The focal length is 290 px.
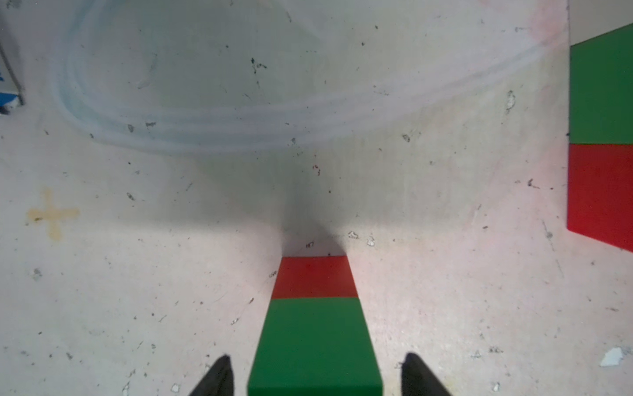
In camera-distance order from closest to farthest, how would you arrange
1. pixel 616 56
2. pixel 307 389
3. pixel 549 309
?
pixel 307 389
pixel 616 56
pixel 549 309

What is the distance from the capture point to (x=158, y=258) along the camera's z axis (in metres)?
0.14

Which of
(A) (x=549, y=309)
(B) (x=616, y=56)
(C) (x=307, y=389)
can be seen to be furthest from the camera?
(A) (x=549, y=309)

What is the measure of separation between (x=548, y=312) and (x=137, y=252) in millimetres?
203

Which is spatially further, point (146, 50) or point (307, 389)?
point (146, 50)

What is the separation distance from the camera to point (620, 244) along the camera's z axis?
0.12 meters

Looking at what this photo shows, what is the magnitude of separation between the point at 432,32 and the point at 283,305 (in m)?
0.12

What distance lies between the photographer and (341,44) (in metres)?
0.12

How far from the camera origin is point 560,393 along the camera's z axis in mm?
156

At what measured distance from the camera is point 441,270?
143 millimetres

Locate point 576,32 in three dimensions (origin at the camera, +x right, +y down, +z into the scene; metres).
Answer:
(0.108, -0.064, 0.121)

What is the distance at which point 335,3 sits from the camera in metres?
0.12

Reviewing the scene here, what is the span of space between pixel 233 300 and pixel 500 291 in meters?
0.13

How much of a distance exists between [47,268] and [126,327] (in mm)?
46

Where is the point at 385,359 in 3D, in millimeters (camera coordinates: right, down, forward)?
(35, 77, 151)

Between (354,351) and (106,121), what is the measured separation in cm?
13.4

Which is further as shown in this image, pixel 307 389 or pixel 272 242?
pixel 272 242

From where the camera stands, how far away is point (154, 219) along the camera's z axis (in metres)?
0.14

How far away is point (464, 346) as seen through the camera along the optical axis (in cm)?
15.0

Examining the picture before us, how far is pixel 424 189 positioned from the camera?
0.14 meters

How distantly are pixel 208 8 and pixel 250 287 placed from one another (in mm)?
117

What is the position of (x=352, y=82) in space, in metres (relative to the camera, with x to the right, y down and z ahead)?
(0.015, -0.047, 0.126)

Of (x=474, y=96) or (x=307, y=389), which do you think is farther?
(x=474, y=96)
